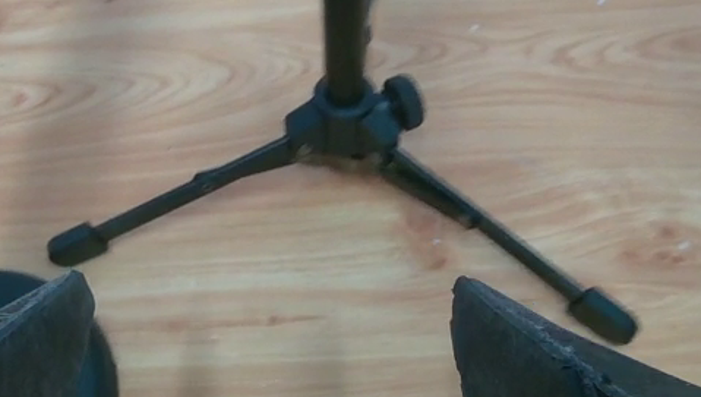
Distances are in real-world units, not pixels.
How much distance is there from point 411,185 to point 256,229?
0.064 m

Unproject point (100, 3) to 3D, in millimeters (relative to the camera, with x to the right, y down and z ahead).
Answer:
(-134, -104, 326)

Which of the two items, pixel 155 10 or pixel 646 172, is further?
pixel 155 10

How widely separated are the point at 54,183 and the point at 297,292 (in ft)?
0.393

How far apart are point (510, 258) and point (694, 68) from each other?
0.436ft

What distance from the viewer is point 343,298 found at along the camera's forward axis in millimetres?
239

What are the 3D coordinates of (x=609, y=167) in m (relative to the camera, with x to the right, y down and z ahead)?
(0.104, -0.012, 0.272)

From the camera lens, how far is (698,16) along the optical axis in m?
0.319

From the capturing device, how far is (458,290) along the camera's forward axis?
15.2 cm

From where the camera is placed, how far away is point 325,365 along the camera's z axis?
225 millimetres

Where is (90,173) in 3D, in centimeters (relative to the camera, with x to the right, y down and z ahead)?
(-11.5, -1.1, 26.7)

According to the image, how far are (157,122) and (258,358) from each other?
12.2cm

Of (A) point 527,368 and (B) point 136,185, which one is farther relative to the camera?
(B) point 136,185

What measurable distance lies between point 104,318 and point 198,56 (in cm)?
13.8

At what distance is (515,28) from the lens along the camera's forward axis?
1.032ft

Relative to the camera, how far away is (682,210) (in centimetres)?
26.1

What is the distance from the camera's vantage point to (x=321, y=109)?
22.9 centimetres

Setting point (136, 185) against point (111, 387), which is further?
point (136, 185)

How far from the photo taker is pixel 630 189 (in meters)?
0.266

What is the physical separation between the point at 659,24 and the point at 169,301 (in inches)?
10.15

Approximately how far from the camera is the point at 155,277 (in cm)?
24.2

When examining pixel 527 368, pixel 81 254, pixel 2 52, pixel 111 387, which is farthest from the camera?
pixel 2 52

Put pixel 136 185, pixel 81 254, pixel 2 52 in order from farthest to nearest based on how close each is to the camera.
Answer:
pixel 2 52
pixel 136 185
pixel 81 254
